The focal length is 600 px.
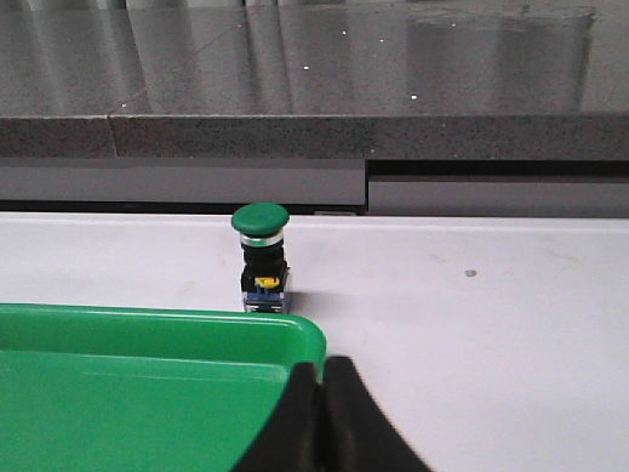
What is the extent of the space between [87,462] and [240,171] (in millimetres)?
300

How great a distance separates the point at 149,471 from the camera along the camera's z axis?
0.31 m

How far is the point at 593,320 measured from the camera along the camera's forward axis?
0.41 meters

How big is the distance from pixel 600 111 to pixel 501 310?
0.19 metres

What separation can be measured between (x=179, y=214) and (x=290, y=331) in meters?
0.25

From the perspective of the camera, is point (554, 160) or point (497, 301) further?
point (554, 160)

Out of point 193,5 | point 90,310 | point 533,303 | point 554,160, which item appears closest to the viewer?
point 90,310

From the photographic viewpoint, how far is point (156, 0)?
1022 mm

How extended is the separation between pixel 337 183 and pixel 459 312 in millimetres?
184

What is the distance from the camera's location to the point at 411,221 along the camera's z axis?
0.54 m

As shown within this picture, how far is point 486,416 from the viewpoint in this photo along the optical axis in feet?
1.10

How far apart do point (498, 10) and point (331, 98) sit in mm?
475

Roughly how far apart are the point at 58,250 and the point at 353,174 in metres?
0.27

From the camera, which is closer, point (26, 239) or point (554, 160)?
point (554, 160)

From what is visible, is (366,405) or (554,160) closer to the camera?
(366,405)

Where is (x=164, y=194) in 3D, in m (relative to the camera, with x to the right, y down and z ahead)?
(-0.144, -0.039, 0.574)

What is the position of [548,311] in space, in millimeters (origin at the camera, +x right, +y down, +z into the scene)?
(163, 52, 416)

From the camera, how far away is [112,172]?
0.57 m

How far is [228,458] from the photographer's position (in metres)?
0.32

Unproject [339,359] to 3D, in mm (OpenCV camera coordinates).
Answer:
(5, 24, 113)

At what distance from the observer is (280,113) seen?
0.52 m

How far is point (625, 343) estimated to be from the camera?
1.259ft

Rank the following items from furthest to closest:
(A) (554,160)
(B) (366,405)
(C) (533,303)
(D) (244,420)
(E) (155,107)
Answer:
1. (E) (155,107)
2. (A) (554,160)
3. (C) (533,303)
4. (D) (244,420)
5. (B) (366,405)
